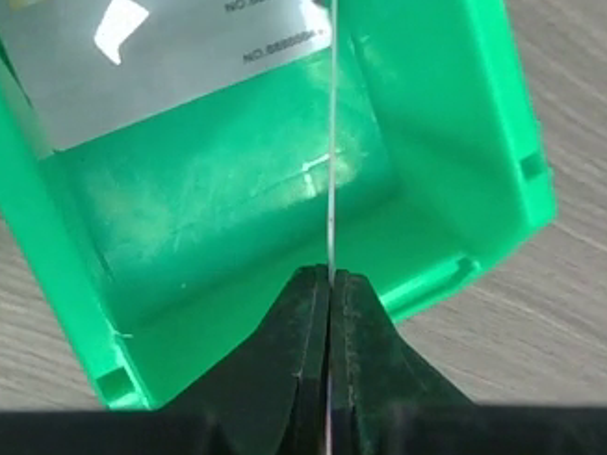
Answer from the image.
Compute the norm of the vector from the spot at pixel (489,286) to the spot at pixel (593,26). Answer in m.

That's roughly 0.105 m.

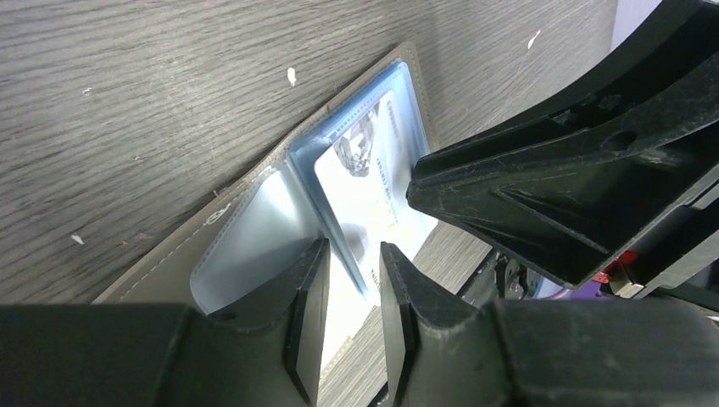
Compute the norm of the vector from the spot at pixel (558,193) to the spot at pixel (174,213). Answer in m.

That's roughly 0.136 m.

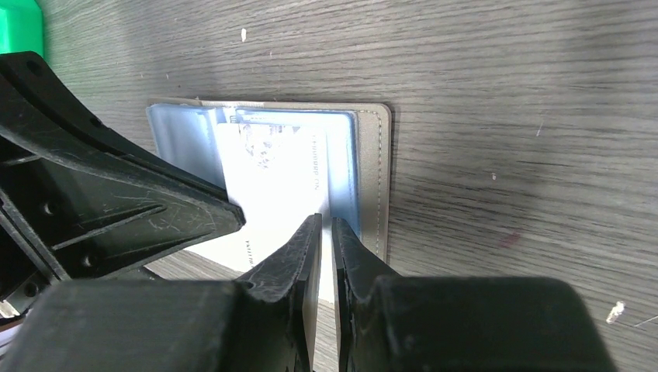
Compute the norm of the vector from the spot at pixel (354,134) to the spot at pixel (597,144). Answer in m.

That's roughly 0.079 m.

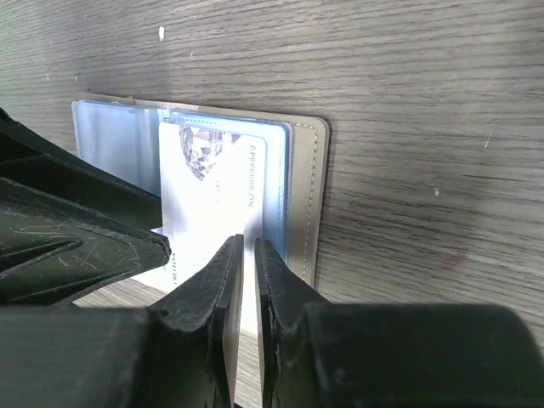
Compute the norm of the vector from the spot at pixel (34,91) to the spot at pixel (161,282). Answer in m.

That's roughly 0.165 m.

